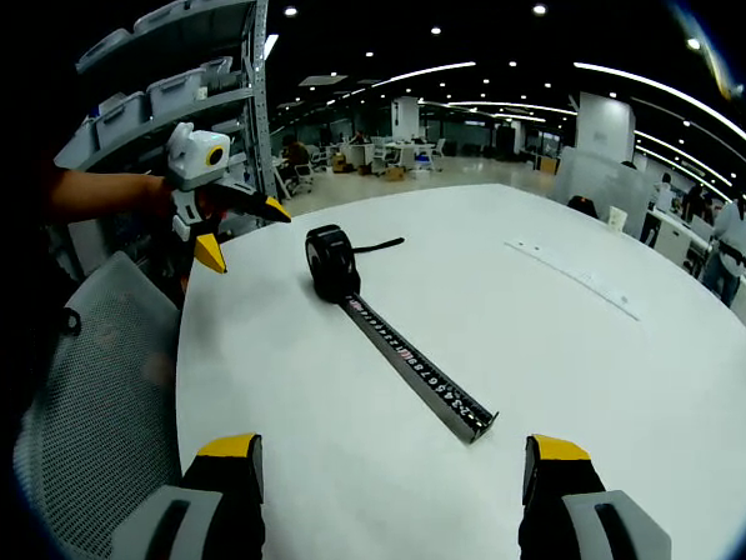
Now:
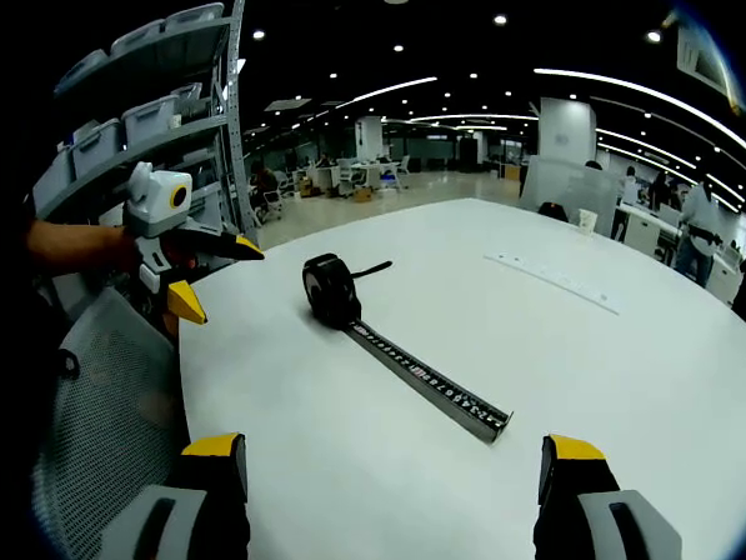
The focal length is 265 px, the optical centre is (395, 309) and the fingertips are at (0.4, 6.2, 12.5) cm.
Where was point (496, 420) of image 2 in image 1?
[479, 419]
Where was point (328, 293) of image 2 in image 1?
[326, 264]
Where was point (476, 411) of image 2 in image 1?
[458, 406]
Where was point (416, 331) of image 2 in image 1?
[416, 311]
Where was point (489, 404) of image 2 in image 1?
[474, 400]
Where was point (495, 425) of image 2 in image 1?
[476, 424]
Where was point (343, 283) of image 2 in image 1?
[341, 255]
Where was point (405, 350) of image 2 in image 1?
[396, 330]
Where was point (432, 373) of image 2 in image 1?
[420, 357]
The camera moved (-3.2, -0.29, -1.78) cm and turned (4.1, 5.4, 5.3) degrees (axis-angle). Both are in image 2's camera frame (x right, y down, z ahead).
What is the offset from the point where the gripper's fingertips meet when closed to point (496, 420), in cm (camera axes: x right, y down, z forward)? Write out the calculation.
Same point in image 1: (479, 419)
Lens distortion: too large to triangulate
Depth by eye ≈ 20.1 cm
Right of the camera ≈ 8.7 cm
Down from the camera ≈ 9.5 cm
From the fingertips = (right, down, depth) - fingertips = (8.7, 9.5, 20.1) - (0.4, 6.2, 12.5) = (8.3, 3.3, 7.6) cm
Between the fingers? no
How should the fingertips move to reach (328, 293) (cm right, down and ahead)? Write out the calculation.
Same point in image 1: (326, 264)
Lens distortion: small
With the camera's turn undone = (326, 264) rotated by (-4.1, -5.4, -5.3) degrees = (296, 290)
Parallax in x = 296 - 328 = -32 px
Pixels from centre = 296 - 395 = -99 px
Depth = (focal length × move right - pixels from centre × move ahead) / parallax = (265 × (-3.2) - (-99) × (-1.78)) / (-32) = (-848 - 176.22) / (-32) = -1024.22 / (-32) = 32.0 cm
Right of the camera ≈ -8.3 cm
Down from the camera ≈ -2.0 cm
From the fingertips = (right, down, depth) - fingertips = (-8.3, -2.0, 32.0) - (0.4, 6.2, 12.5) = (-8.7, -8.2, 19.5) cm
Between the fingers? no
